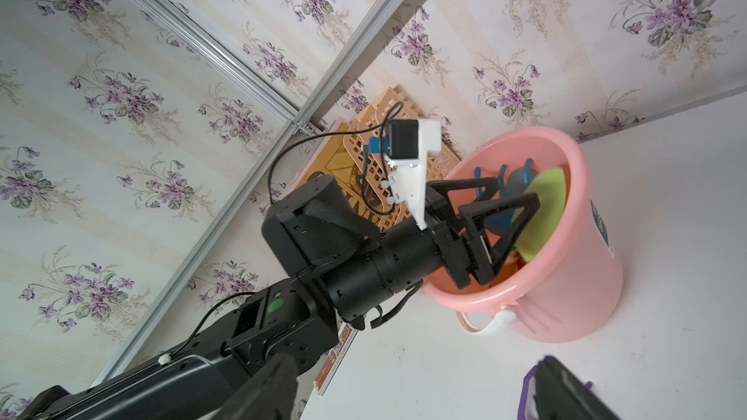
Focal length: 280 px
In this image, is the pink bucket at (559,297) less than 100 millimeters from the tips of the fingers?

No.

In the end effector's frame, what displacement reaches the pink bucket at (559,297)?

146 millimeters to the right; 110 millimeters down; 152 millimeters forward.

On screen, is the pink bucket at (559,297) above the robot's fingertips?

Yes.

